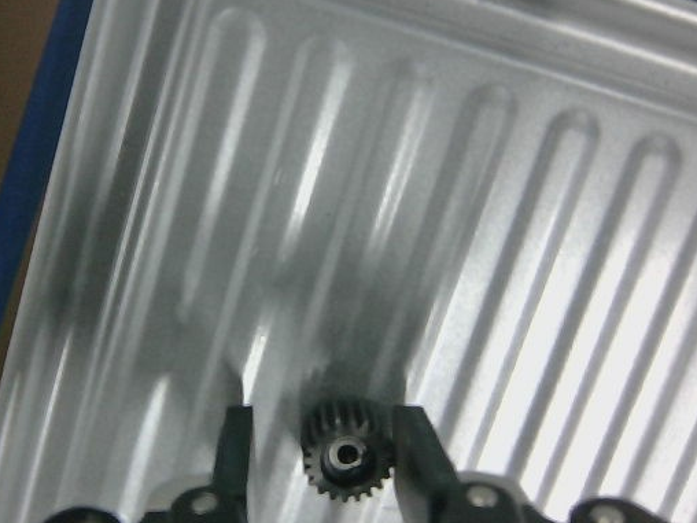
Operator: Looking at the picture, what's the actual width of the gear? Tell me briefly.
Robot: I'd say 0.020 m.
